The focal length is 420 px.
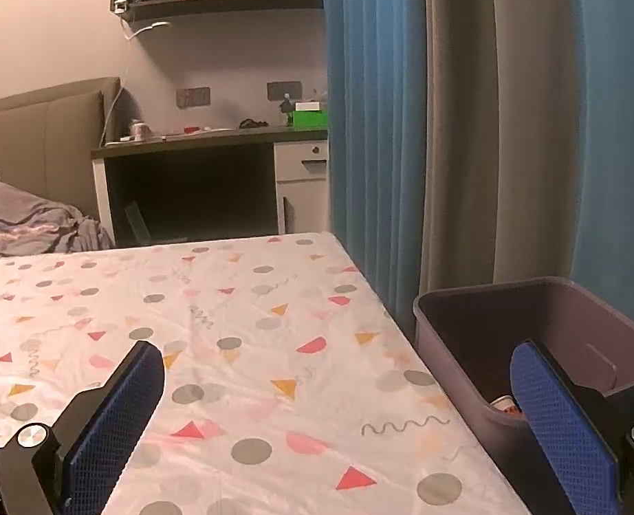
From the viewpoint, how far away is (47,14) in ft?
5.363

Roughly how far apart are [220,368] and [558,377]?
0.365 metres

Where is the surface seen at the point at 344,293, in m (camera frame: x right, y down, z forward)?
(0.035, 0.048, 0.557)

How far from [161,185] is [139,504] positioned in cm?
169.0

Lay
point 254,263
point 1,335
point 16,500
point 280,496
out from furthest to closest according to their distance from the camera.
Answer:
point 254,263
point 1,335
point 280,496
point 16,500

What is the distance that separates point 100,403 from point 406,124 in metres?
0.676

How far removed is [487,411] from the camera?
293 mm

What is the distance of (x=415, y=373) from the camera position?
38.5cm

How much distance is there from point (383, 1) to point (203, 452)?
85.4cm

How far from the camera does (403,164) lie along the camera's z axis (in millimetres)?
701

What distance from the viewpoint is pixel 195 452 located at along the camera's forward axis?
0.294m

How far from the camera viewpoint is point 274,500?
0.830 ft

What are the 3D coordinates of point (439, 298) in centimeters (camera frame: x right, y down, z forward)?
(13.3, 4.6, 45.3)

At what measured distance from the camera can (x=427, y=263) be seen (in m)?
0.641

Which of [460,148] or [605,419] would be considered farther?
[460,148]

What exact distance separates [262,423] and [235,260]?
1.292 ft

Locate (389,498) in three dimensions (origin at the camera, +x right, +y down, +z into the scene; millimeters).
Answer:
(47, 162, 250)

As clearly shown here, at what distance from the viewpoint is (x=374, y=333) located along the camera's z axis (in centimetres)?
46.0

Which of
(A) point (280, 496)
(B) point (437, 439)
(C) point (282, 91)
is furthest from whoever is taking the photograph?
(C) point (282, 91)

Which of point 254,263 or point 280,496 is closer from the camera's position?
point 280,496

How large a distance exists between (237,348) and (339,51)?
107.1cm

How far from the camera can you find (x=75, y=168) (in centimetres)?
166.8

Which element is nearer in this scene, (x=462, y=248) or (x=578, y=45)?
(x=578, y=45)
